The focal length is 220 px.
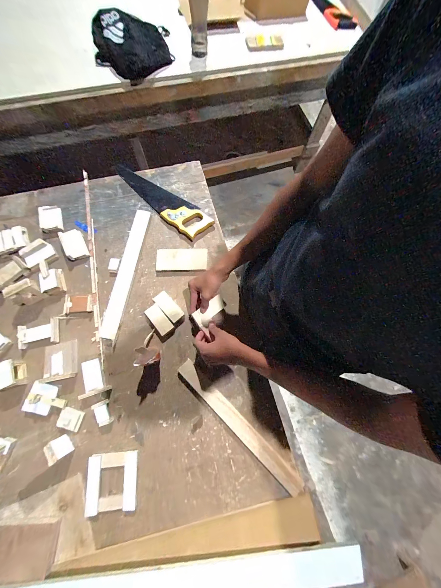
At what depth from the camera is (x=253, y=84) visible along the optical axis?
1.008m

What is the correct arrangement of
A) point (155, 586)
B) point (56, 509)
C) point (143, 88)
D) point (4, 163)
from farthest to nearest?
1. point (4, 163)
2. point (143, 88)
3. point (56, 509)
4. point (155, 586)

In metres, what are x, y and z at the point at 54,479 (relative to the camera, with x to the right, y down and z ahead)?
(-0.388, 0.433, 0.512)

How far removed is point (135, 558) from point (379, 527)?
1295mm

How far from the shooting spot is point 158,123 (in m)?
1.077

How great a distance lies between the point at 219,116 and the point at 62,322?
3.957ft

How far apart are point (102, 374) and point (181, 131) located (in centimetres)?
121.4

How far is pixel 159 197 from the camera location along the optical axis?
71.9 centimetres

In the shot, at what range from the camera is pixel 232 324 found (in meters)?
0.617

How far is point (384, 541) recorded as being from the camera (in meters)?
1.076

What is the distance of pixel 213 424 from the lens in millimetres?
565

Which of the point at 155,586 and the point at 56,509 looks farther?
the point at 56,509

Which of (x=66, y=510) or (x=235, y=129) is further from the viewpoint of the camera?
(x=235, y=129)

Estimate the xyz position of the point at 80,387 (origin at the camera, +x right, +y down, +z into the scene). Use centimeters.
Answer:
(-36.3, 24.1, 56.7)

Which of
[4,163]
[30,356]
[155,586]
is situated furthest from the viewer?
[4,163]

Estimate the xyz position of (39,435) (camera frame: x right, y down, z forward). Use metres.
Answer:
(-0.449, 0.350, 0.544)

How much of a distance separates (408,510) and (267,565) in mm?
1161

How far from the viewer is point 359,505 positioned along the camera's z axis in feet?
3.572

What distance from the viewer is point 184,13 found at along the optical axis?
4.075 ft

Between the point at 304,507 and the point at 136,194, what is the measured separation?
0.978 metres

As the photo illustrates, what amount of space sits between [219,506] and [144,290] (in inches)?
22.72

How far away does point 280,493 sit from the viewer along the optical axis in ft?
1.747

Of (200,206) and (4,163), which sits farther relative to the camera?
(4,163)
